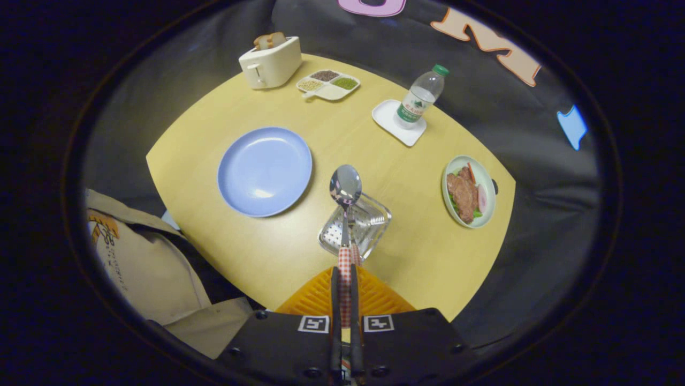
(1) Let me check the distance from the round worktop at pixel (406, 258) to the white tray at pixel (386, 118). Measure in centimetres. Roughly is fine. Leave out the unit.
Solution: 40
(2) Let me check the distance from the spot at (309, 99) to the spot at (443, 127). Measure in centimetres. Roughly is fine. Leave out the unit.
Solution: 40
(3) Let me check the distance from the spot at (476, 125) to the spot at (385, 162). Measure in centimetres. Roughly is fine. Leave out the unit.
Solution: 44
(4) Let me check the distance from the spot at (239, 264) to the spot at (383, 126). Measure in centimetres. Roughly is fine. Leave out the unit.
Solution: 50
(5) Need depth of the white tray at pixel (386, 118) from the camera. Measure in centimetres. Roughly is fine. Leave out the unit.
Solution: 41
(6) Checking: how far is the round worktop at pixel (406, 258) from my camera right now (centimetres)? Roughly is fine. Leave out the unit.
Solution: 35
